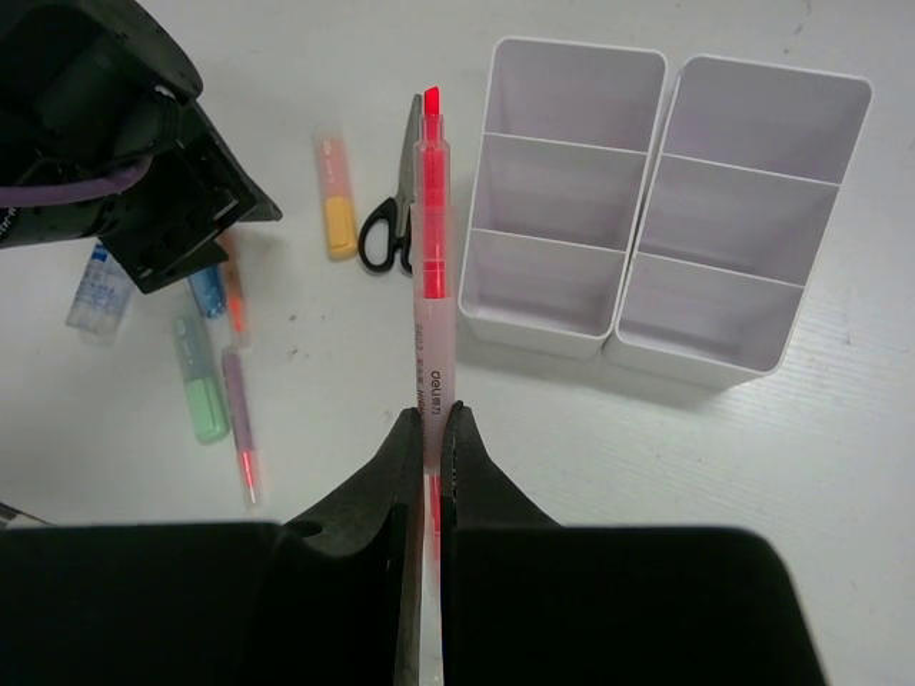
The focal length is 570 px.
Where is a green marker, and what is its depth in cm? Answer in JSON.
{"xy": [192, 342], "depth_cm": 42.9}
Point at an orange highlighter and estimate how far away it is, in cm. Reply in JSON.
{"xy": [329, 146], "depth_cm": 45.2}
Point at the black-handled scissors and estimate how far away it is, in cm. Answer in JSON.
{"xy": [392, 213], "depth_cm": 43.9}
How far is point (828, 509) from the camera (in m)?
0.363
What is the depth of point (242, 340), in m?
0.435
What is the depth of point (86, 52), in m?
0.199
